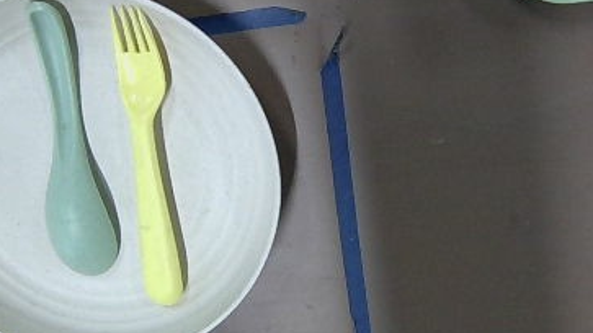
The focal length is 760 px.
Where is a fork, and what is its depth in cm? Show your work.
Pixel: (138, 59)
Opposite edges: (133, 8), (171, 304)
Span in pixels = √((171 - 133)² + (304 - 8)²) = 298 px
Actual span ≈ 15.9 cm
Depth = focal length × actual span / span in pixels = 760 × 15.9 / 298 = 40.6 cm
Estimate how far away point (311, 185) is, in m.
0.41
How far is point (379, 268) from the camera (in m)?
0.41
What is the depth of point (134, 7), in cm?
37.0
